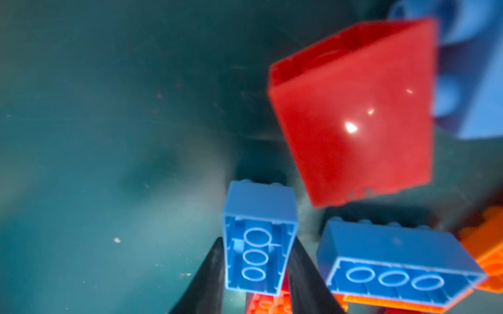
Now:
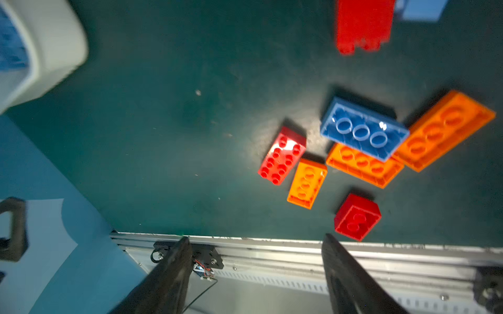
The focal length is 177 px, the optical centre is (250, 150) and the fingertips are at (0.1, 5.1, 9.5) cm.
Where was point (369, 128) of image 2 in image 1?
[407, 273]
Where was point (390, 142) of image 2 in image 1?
[451, 285]
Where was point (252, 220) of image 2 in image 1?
out of view
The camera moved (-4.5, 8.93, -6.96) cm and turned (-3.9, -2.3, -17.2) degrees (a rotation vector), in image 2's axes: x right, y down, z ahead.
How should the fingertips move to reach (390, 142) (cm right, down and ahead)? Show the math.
Same point in image 1: (451, 285)
Lens distortion: small
Corrected for the turn = (451, 285) rotated by (3.9, 2.3, 17.2) degrees = (408, 324)
Parallax in y = 324 - 142 = 182 px
Pixels from centre = 324 - 150 = 174 px
Depth = (focal length * move down - pixels from centre * move ahead) / parallax = (177 * 8.93 - 174 * (-6.96)) / 182 = (1580.61 - (-1211.04)) / 182 = 2791.65 / 182 = 15.3 cm
Right of the camera = (x - centre x) * depth / focal length = (390 - 250) * 15.3 / 177 = 12.1 cm
Down from the camera = (y - centre y) * depth / focal length = (142 - 150) * 15.3 / 177 = -0.7 cm
Offset = (right, down, depth) - fingertips = (12.1, -0.7, 15.3) - (0.1, 5.1, 9.5) = (12.0, -5.8, 5.8) cm
Would the fingertips close on that exact spot? no
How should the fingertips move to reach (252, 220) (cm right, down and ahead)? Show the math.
Same point in image 1: out of view, so can't triangulate
Depth ~ 30.1 cm
Right of the camera ~ 0.4 cm
Down from the camera ~ 11.0 cm
Offset = (right, down, depth) - fingertips = (0.4, 11.0, 30.1) - (0.1, 5.1, 9.5) = (0.3, 5.9, 20.6) cm
Would the fingertips close on that exact spot? no
